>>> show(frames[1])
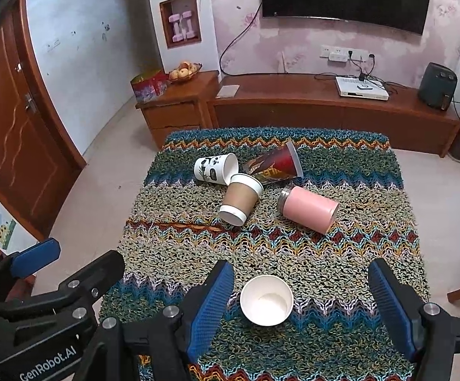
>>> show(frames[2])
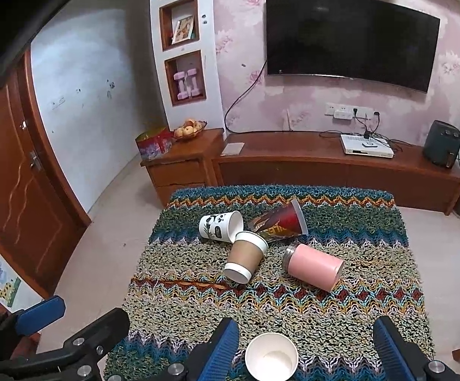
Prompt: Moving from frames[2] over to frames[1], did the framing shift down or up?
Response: down

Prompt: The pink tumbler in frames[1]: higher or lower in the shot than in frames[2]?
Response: higher

